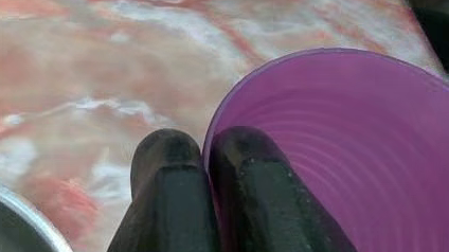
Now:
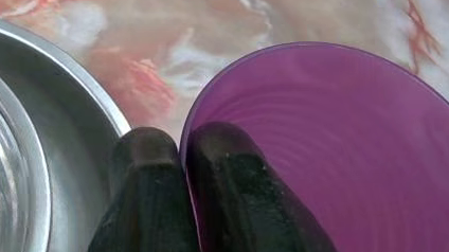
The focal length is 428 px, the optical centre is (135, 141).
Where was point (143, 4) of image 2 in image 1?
[65, 133]
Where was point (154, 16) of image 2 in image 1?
[75, 142]
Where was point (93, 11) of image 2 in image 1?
[24, 144]
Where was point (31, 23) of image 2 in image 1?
out of view
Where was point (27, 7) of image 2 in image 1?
out of view
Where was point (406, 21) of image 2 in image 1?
hidden
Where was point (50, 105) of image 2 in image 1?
out of view
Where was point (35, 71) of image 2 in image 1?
out of view
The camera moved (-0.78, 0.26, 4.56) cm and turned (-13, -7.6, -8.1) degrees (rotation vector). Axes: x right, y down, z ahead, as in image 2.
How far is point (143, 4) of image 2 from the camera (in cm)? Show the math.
Match in image 1: (65, 133)
Lens distortion: small
Without the rotation = (65, 133) rotated by (13, 7.6, 8.1) degrees = (130, 29)
Shift in y = 29 - 4 = 25 px
Pixels from centre = 29 - 141 = -112 px
Depth = (focal length * move down - pixels from centre * move ahead) / shift = (428 * 0.26 - (-112) * 4.56) / 25 = (111.28 - (-510.72)) / 25 = 622 / 25 = 24.9 cm
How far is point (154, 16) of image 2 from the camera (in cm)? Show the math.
Match in image 1: (75, 142)
Lens distortion: small
Without the rotation = (75, 142) rotated by (13, 7.6, 8.1) degrees = (139, 39)
Shift in y = 39 - 16 = 23 px
Pixels from centre = 39 - 141 = -102 px
Depth = (focal length * move down - pixels from centre * move ahead) / shift = (428 * 0.26 - (-102) * 4.56) / 23 = (111.28 - (-465.12)) / 23 = 576.4 / 23 = 25.1 cm
